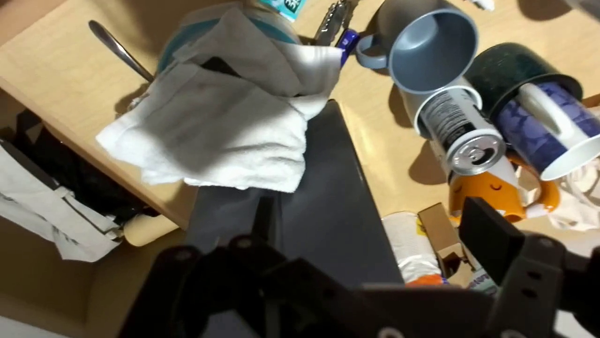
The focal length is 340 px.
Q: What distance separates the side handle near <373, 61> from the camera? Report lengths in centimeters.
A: 35.6 cm
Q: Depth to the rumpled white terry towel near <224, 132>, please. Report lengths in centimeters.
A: 34.7 cm
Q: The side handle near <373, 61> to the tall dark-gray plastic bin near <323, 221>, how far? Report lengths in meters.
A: 0.172 m
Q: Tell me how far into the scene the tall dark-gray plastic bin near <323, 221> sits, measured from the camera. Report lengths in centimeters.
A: 32.3 cm
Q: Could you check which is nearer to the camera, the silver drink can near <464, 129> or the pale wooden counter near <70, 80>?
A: the silver drink can
